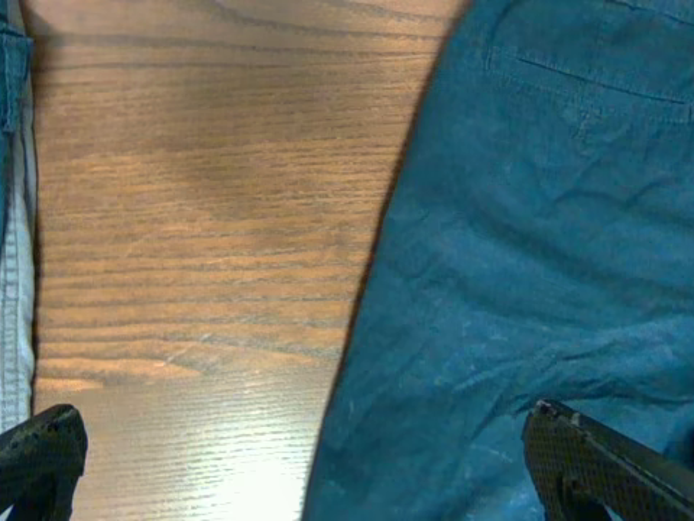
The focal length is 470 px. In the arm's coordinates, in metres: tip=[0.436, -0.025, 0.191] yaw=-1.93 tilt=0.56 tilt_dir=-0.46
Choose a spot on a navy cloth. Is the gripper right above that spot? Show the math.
Navy cloth: pixel (564, 287)
Going straight down, the gripper lands at: (284, 346)
Offset right in the picture ≈ 0.182 m
Offset up in the picture ≈ 0.039 m
Picture right, in the arm's axes = (cos(yaw), sin(yaw)) = (cos(-1.93), sin(-1.93)) = (-0.352, -0.936)
Picture up, in the arm's axes = (-sin(yaw), cos(yaw)) = (0.936, -0.352)
Move = offset right * picture right + offset up * picture up = 0.182 * (-0.352, -0.936) + 0.039 * (0.936, -0.352) = (-0.028, -0.184) m
New position = tip + move = (0.436, -0.025) + (-0.028, -0.184) = (0.408, -0.209) m
Length of the move = sqrt((-0.028)^2 + (-0.184)^2) = 0.186 m
Lined up (within 0.02 m)? 0.186 >= 0.02, so no
